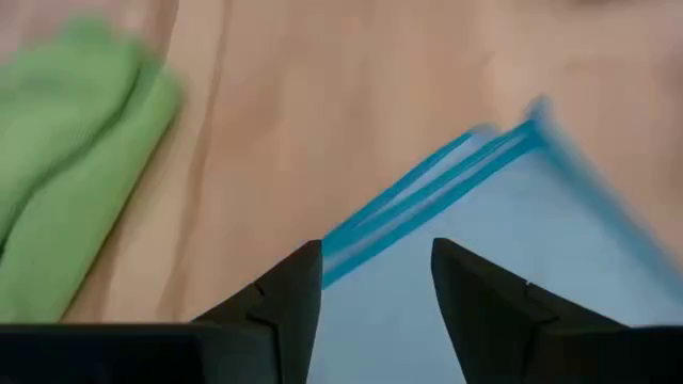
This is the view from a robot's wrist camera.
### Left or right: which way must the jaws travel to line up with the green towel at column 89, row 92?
left

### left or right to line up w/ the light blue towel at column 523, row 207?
right

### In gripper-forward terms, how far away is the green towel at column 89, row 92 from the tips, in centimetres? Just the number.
14.8

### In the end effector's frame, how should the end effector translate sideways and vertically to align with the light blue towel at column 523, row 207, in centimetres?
9.2 to the right, 2.1 down

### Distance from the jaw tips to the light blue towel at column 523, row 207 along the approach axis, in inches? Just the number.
3.3

